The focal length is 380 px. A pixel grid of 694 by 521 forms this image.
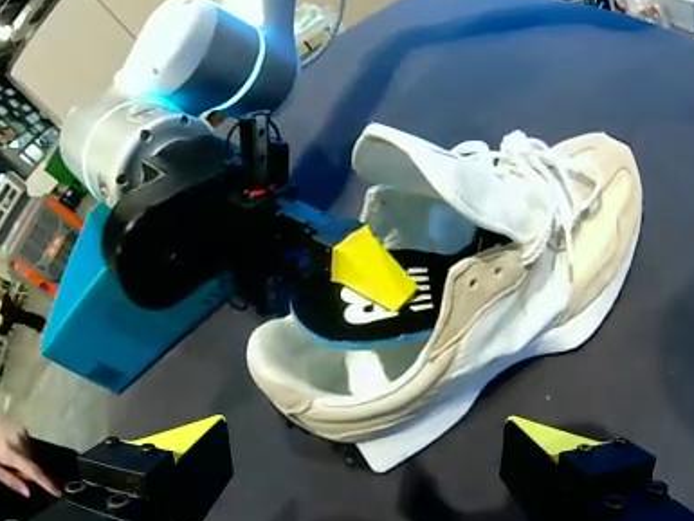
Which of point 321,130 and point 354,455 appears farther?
point 321,130

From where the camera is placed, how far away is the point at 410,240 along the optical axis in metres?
0.21

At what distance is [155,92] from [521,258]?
0.944 ft

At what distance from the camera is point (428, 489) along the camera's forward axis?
0.20m

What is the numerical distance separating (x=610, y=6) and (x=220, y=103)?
2.50 m

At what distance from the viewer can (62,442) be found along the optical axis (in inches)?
20.40

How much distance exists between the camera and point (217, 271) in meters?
0.22

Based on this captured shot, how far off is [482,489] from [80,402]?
0.68 m

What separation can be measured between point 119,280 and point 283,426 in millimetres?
185

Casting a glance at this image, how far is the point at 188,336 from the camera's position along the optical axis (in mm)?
442

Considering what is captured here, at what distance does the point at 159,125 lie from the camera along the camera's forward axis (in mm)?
236

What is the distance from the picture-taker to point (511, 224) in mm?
152

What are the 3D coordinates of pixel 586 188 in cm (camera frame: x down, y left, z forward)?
(-4.3, -13.4, 18.2)

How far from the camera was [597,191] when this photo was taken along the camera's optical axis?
6.95 inches

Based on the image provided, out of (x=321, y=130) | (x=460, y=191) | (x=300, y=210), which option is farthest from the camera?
(x=321, y=130)

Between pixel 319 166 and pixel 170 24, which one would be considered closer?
pixel 170 24

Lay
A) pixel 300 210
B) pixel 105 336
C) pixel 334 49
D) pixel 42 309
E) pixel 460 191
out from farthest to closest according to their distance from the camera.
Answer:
pixel 42 309 > pixel 334 49 > pixel 105 336 > pixel 300 210 > pixel 460 191

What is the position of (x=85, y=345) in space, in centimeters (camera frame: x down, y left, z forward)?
(10.3, 33.8, 39.8)

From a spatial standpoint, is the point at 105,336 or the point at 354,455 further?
the point at 105,336

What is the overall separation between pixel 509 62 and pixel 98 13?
2.40 m

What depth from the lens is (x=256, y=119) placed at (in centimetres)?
18.2

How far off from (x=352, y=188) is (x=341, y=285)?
25.8cm

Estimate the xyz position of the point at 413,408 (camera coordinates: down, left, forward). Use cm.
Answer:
(7.4, -3.3, 17.9)
